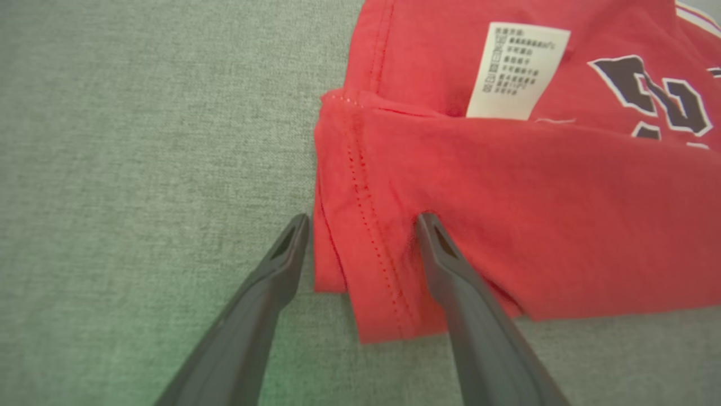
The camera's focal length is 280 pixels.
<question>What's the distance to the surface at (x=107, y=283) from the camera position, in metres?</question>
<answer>Around 0.086 m.</answer>
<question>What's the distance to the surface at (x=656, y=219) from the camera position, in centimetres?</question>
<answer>Around 10.7 cm.</answer>
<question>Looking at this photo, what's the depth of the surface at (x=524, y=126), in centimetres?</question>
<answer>Around 10.7 cm.</answer>
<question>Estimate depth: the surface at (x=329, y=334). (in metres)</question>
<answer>Around 0.092 m.</answer>
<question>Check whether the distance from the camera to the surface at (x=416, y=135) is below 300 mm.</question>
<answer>Yes.</answer>
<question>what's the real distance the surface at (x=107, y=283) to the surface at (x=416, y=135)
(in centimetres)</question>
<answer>Around 12.0 cm.</answer>
